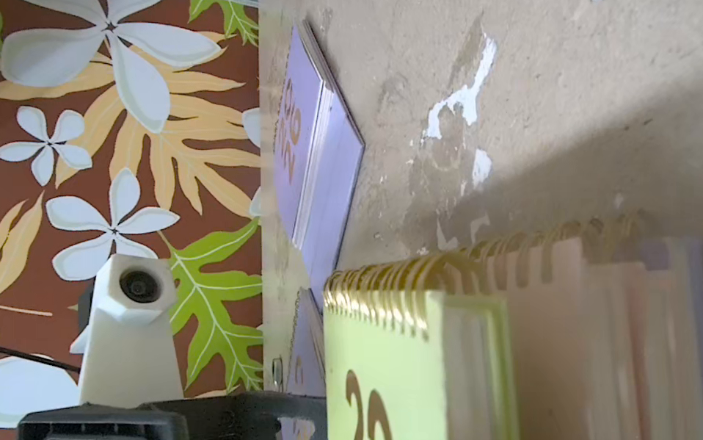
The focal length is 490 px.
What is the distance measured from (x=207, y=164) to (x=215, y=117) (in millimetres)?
71

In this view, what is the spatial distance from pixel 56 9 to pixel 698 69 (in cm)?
85.9

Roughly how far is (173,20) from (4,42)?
0.20 meters

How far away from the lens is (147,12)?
0.82 meters

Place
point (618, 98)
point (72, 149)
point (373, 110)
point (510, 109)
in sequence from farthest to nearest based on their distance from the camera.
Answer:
point (72, 149), point (373, 110), point (510, 109), point (618, 98)

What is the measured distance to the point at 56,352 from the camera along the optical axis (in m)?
0.71

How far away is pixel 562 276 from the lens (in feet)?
0.31

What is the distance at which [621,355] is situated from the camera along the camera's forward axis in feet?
0.28

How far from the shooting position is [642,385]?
9.0 centimetres

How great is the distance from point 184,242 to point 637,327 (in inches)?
29.23

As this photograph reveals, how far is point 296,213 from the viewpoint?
0.46 meters

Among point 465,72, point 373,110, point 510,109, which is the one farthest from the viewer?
point 373,110

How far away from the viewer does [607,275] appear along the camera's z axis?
0.296 ft

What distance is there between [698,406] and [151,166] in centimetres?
77.9

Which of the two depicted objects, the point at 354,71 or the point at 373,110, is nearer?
the point at 373,110

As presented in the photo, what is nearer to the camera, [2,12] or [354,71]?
[354,71]

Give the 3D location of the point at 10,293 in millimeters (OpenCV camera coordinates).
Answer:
(-402, 86, 704)

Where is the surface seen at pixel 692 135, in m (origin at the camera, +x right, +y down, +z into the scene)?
(0.084, -0.020, 0.109)

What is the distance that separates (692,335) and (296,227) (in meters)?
0.39

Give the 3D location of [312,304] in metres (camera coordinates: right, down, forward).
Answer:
(-0.028, 0.068, 0.438)

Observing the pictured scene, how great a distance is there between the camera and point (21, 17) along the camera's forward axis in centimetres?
76.9

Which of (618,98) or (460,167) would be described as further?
(460,167)

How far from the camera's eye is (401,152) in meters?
0.28
